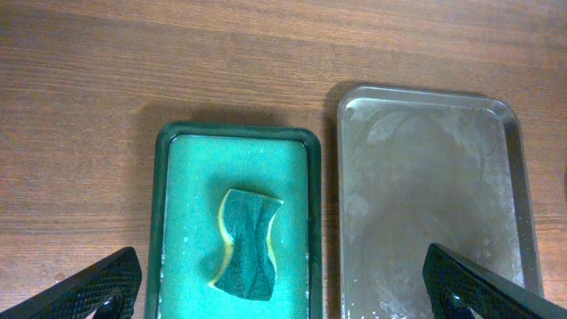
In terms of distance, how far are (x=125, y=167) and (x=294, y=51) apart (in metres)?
0.27

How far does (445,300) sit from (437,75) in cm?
45.9

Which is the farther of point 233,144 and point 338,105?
point 338,105

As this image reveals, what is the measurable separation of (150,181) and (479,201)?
1.514 ft

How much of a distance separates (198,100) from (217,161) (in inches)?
3.41

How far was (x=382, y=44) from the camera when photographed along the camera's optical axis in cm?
45.0

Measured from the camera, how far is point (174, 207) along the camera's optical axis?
342 millimetres

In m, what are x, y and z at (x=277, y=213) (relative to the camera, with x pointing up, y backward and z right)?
(-0.068, -0.364, -0.007)

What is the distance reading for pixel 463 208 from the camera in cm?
42.0

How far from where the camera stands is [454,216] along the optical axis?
1.360 feet

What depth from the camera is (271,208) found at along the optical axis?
1.110ft

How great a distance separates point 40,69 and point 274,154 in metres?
0.30

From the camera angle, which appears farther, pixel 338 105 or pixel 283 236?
pixel 338 105

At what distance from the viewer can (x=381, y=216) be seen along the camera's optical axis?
0.39 metres

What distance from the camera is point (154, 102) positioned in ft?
1.20

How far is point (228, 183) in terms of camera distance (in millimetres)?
360

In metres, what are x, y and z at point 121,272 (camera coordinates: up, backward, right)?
(-0.033, -0.085, -0.048)

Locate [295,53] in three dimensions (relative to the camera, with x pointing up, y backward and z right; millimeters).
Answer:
(152, -417, 17)

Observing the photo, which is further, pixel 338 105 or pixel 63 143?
pixel 338 105

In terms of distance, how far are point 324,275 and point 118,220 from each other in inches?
10.05

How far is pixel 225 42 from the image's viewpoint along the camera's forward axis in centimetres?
40.0
